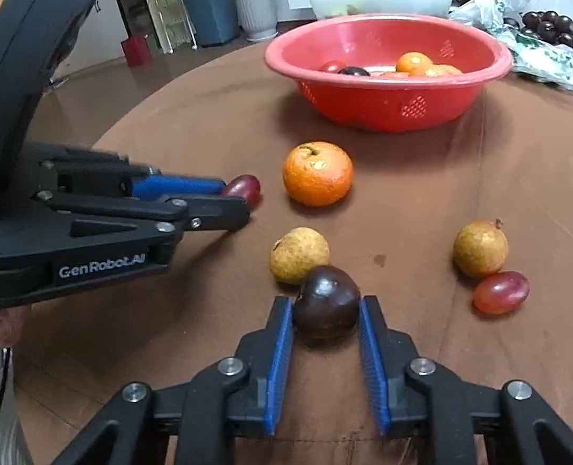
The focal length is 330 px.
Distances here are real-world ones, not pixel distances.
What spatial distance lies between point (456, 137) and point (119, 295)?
24.8 centimetres

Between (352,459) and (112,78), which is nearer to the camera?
(352,459)

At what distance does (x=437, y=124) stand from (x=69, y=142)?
91.30 inches

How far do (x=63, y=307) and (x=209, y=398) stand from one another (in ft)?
0.56

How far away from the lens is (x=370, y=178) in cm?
19.2

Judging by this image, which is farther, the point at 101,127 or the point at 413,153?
the point at 101,127

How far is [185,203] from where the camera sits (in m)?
0.14

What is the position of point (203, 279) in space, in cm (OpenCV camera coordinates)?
(-4.4, 2.5, 16.8)

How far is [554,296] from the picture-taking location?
0.373ft

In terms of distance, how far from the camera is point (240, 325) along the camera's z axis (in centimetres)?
14.6

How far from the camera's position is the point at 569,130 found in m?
0.19

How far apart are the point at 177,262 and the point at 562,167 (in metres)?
0.26

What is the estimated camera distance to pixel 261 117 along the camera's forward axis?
0.27 m

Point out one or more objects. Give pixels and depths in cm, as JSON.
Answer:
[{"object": "dark plum", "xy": [326, 303], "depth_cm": 11.6}]

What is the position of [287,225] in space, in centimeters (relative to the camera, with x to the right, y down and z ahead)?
(0.0, -0.4, 18.1)

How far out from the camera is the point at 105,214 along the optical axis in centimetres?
11.3

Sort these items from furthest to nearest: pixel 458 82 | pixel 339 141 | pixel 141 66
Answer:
pixel 141 66 > pixel 339 141 > pixel 458 82

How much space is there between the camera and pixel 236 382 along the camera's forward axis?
2.91 inches
